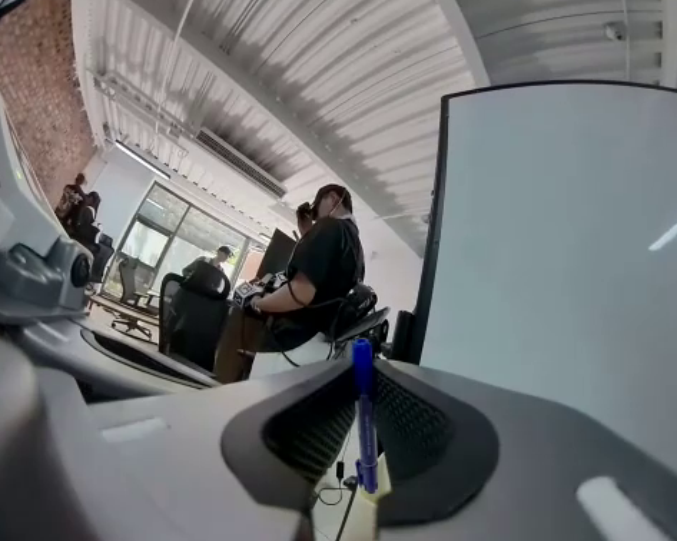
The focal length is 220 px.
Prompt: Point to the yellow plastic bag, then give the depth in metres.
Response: No yellow plastic bag in this image.

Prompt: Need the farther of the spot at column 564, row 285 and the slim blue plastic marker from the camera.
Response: The spot at column 564, row 285.

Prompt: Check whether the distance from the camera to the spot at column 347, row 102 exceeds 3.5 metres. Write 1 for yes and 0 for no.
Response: 0

